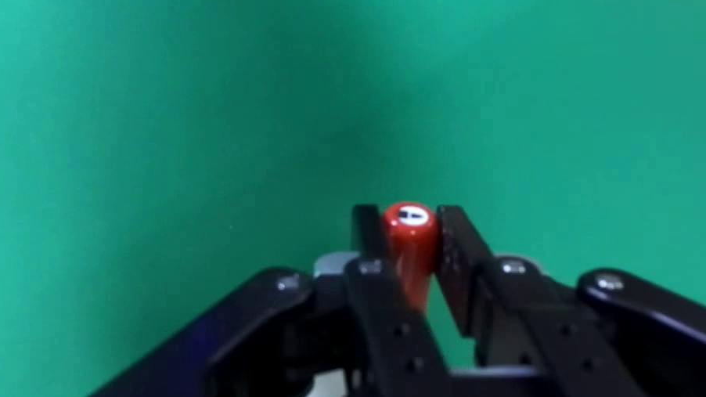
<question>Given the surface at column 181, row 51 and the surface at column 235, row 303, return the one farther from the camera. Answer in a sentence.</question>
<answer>My answer is the surface at column 181, row 51.</answer>
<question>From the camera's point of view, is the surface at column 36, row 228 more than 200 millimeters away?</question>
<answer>yes</answer>
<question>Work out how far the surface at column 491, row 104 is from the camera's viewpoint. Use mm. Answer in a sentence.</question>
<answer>It's 390 millimeters away.</answer>
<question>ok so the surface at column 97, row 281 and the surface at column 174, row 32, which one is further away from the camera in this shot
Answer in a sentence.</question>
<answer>The surface at column 174, row 32 is further away.</answer>
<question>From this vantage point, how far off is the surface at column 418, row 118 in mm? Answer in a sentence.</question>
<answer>Its depth is about 369 millimeters.</answer>
